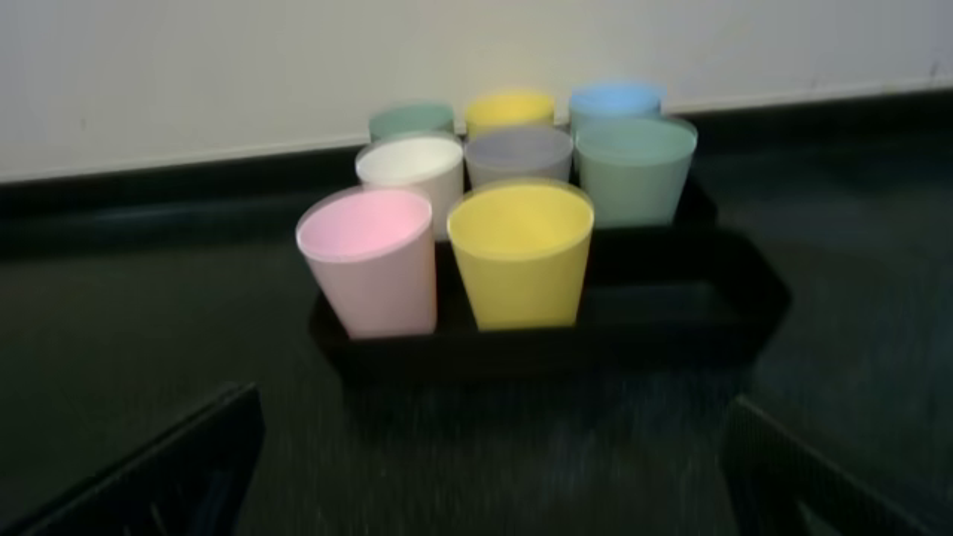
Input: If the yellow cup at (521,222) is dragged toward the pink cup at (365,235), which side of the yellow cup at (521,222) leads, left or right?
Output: Left.
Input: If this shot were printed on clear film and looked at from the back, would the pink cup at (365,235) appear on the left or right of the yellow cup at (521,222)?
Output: Right.
